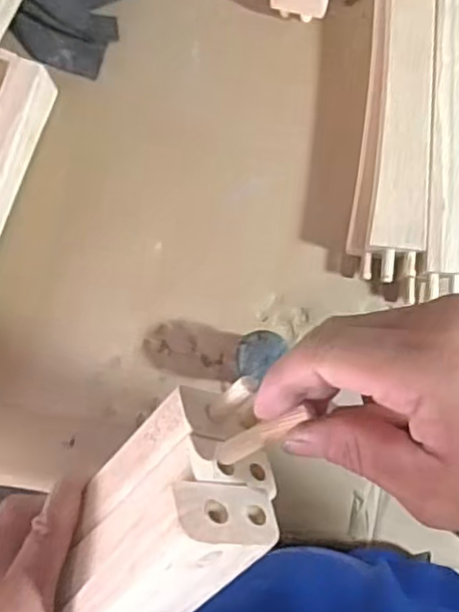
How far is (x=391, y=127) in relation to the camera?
1.865 ft

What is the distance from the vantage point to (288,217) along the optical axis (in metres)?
0.621

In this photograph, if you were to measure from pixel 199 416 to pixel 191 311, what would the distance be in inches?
11.89

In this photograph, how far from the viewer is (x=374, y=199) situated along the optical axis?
1.870 feet

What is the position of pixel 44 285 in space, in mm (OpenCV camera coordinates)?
(-161, -17, 608)

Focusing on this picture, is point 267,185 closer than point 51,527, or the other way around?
point 51,527

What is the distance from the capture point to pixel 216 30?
0.636 metres

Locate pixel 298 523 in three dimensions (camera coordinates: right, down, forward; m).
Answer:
(0.061, 0.192, 0.579)

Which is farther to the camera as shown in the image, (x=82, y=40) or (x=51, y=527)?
(x=82, y=40)

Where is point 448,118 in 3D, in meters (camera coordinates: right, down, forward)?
(0.190, -0.162, 0.570)

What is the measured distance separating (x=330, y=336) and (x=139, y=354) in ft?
1.244

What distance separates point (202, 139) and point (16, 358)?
0.851ft

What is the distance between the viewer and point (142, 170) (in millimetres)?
631

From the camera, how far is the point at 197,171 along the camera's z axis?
0.635 meters

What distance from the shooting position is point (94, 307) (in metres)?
0.610

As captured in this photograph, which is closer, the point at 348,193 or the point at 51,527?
the point at 51,527

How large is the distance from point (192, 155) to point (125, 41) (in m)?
0.118

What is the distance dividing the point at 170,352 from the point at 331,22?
1.157 ft

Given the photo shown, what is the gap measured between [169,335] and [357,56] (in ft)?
1.049

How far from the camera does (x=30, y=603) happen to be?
0.331 m

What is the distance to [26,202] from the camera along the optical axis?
0.618 m
